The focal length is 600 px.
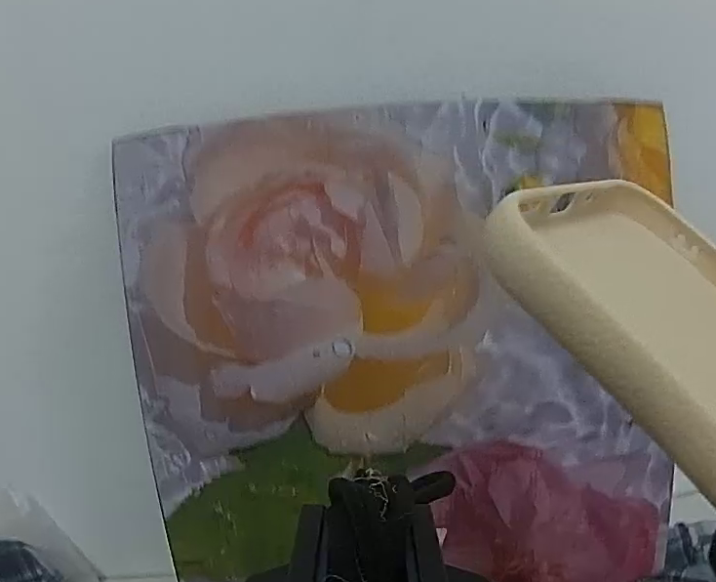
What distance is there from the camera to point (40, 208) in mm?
298

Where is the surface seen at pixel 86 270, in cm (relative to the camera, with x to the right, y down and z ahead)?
(-15.0, -1.5, 30.9)

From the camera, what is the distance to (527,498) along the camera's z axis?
301 mm

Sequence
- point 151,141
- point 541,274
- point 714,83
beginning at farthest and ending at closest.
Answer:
point 714,83
point 151,141
point 541,274

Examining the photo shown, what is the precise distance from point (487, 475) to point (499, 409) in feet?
0.118

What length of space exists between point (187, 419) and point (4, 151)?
0.600 feet

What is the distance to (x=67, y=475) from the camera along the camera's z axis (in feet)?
1.122

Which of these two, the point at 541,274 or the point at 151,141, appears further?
the point at 151,141

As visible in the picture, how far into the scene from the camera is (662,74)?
0.309 meters

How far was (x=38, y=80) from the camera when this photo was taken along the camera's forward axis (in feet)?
0.918

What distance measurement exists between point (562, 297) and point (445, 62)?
252mm

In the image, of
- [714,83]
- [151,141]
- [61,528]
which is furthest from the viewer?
[61,528]

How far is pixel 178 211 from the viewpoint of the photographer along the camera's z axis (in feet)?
0.949

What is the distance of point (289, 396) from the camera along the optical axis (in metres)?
0.295

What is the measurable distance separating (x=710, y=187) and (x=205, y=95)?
304mm

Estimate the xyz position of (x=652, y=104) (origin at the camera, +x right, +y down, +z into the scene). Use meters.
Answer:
(0.160, -0.107, 0.292)

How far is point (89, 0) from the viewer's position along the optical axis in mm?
272

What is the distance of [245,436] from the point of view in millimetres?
296

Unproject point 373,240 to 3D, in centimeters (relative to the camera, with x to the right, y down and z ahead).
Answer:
(0.7, -2.4, 29.2)

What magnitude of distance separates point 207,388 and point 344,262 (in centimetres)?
9.4

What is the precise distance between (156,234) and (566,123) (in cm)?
21.6

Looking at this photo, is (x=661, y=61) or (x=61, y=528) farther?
(x=61, y=528)

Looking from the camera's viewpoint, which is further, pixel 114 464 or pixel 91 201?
pixel 114 464
